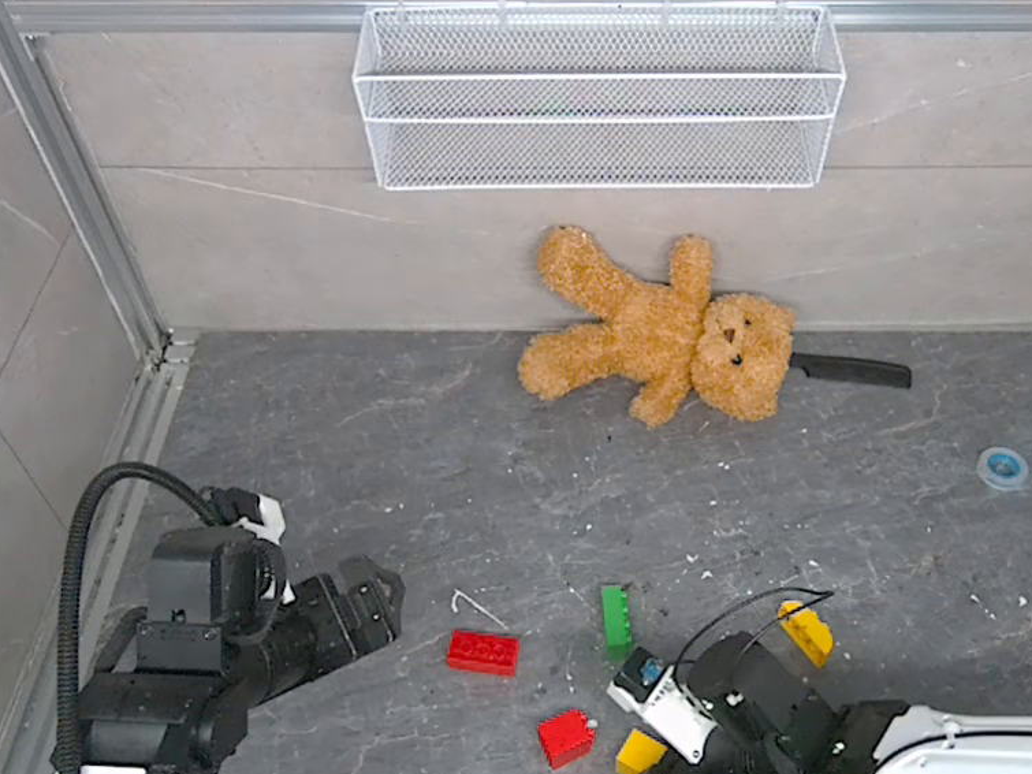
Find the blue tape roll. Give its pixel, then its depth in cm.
(1002, 469), 110.3 cm
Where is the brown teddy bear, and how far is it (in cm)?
(675, 338), 113.4 cm
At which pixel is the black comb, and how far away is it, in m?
(860, 371), 1.196 m
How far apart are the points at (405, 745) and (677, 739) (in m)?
0.272
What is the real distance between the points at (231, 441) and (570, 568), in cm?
42.4
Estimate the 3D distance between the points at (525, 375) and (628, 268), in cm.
18.0
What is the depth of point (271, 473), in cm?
110.1
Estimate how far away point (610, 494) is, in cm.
108.3
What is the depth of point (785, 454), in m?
1.117
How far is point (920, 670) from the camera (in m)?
0.961
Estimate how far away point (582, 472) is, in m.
1.100
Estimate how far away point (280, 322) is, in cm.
125.4
